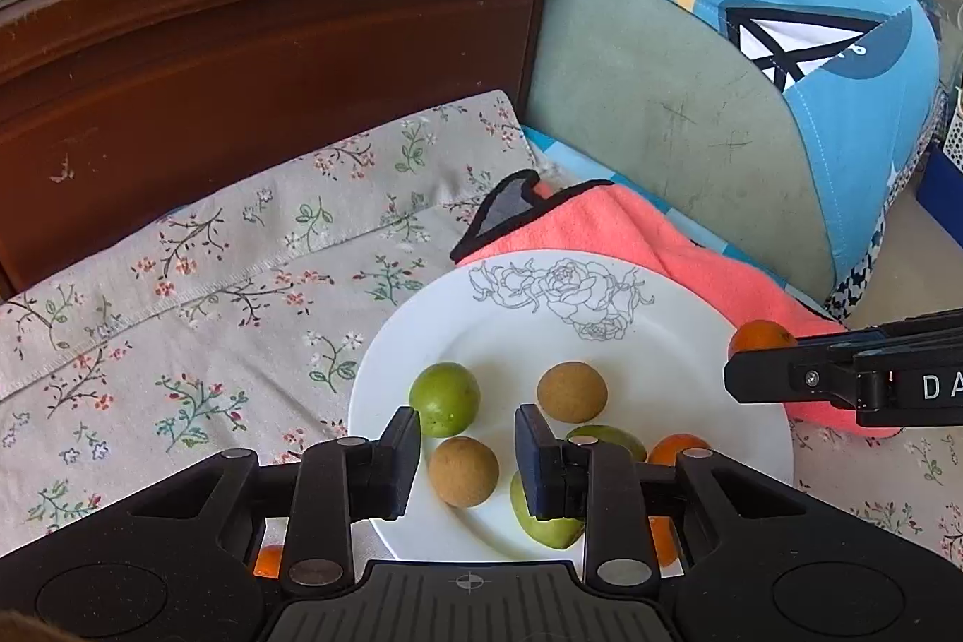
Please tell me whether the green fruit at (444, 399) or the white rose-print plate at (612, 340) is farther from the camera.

The white rose-print plate.

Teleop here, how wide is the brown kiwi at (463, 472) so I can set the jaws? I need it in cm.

2.7 centimeters.

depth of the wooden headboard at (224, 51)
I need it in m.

0.250 meters.

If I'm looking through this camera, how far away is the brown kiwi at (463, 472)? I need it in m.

0.187 meters.

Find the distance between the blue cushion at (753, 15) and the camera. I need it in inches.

10.9 inches.

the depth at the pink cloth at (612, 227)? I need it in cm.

30.1 centimeters.

